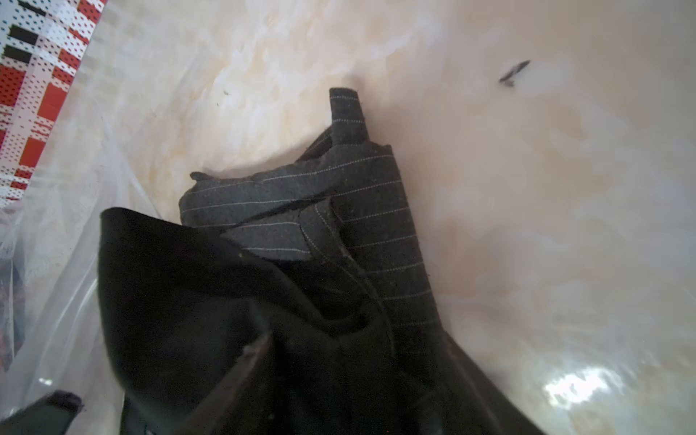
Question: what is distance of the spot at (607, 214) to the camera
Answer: About 0.089 meters.

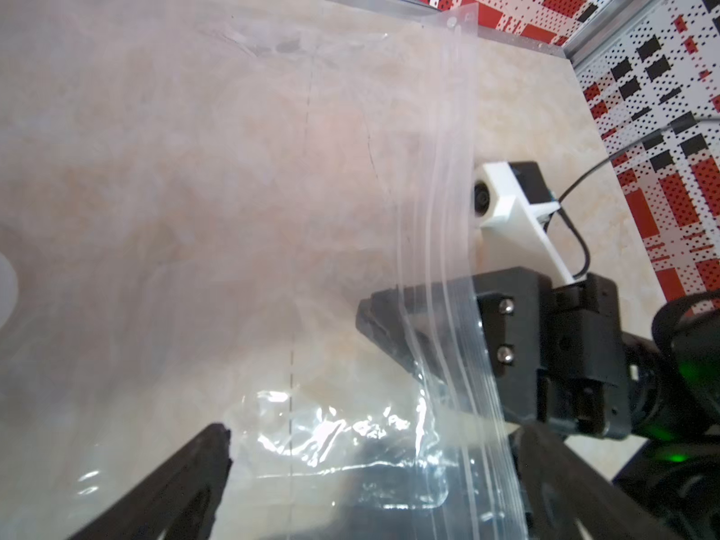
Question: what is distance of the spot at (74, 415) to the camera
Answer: About 0.145 meters.

